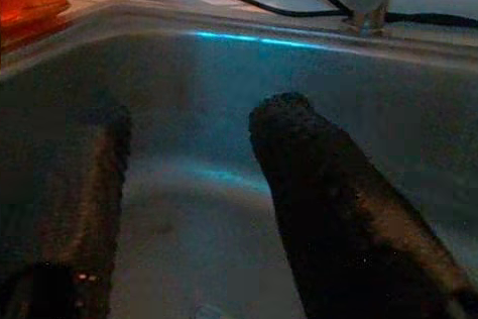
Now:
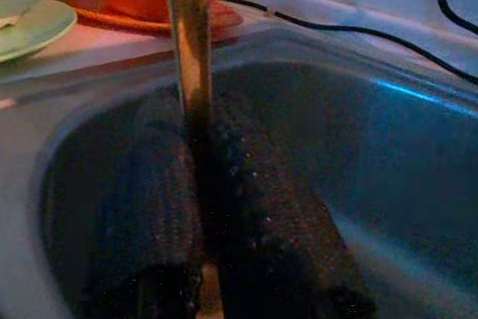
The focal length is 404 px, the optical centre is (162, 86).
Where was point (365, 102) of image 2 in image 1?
[199, 55]
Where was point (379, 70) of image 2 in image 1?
[205, 23]
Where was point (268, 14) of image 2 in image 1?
out of view
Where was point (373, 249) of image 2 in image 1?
[241, 185]
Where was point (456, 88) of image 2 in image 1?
[269, 24]
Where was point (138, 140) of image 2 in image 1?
on the gripper
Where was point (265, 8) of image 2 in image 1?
out of view
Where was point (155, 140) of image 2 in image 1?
on the gripper
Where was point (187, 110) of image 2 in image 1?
on the gripper
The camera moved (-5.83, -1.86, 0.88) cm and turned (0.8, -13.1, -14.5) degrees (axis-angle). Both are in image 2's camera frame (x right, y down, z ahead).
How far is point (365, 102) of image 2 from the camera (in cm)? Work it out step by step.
In image 1: (199, 55)
Lens distortion: small
Corrected for the turn = (199, 55) rotated by (-0.8, 13.1, 14.5) degrees = (301, 82)
Disparity in x = 301 - 365 = -64 px
Pixels from centre = 301 - 162 = 139 px
Depth = (focal length · move right - pixels from centre · move ahead) / disparity = (404 · (-5.83) - 139 · 0.88) / (-64) = (-2355.32 - 122.32) / (-64) = -2477.64 / (-64) = 38.7 cm
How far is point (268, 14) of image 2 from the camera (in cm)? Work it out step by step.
In image 1: out of view, so can't triangulate
Depth by eye ≈ 50.5 cm
